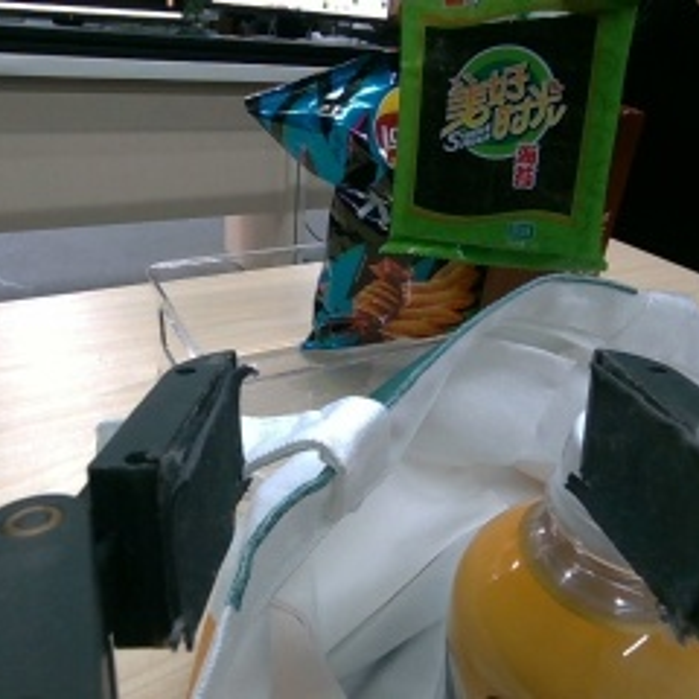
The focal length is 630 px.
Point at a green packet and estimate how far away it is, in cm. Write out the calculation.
Position in the image: (511, 68)
Edge pixels: (399, 119), (614, 137)
Apparent size = √((614 − 399)² + (137 − 119)²) = 216 px
Physical size ≈ 10.1 cm
Depth = focal length × physical size / apparent size = 630 × 10.1 / 216 = 29.5 cm
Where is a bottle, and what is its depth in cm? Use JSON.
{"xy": [557, 633], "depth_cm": 12.1}
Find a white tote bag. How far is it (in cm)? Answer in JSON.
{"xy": [353, 604], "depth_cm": 27.0}
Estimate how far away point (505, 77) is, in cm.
29.1
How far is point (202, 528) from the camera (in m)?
0.081
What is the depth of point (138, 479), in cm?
6.8
